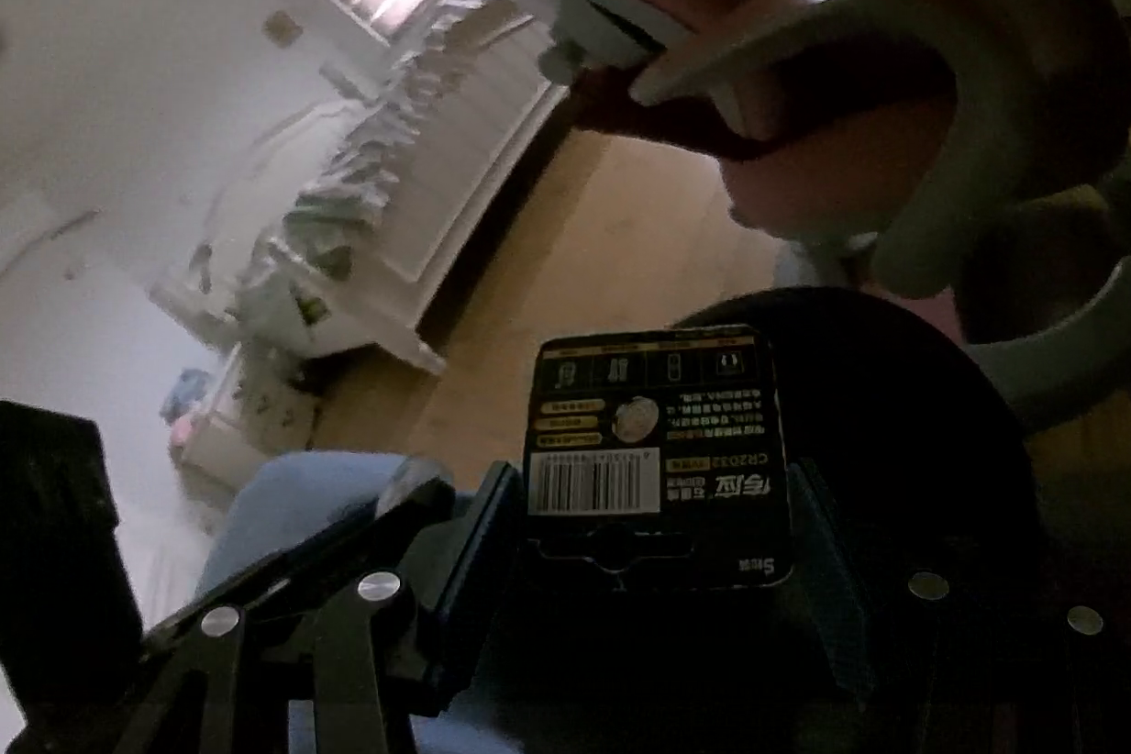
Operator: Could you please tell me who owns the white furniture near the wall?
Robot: I'm sorry, but the photo can't show who owns it.
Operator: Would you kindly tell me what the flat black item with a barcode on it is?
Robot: A pack of CR2032 batteries
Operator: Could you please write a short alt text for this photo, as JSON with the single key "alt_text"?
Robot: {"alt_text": "A dark gripper holding a black battery package upside down in a room with a wooden floor and white furniture."}
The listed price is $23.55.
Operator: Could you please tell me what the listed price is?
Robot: $23.55
Operator: For a two-finger grasp, how wide is the black battery card at (657, 451) (cm)? Return JSON.
Robot: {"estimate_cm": 5.7}
